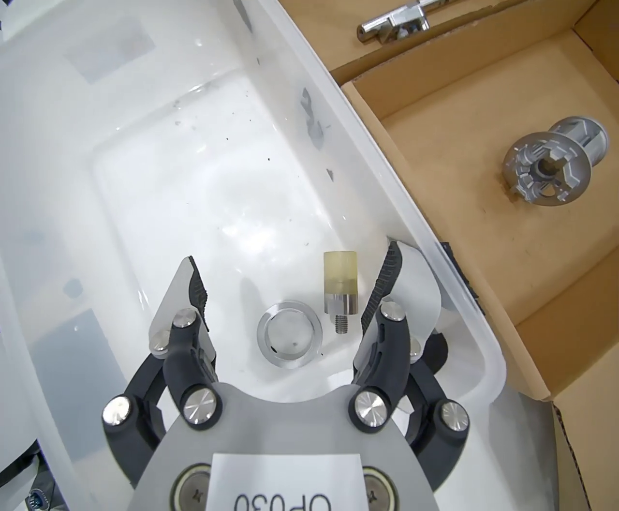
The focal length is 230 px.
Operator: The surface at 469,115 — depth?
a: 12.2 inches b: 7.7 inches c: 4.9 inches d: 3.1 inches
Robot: b
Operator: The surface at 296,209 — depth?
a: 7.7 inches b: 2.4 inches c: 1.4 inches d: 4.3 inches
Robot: a
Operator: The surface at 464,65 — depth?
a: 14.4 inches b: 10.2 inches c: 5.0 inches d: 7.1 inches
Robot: d
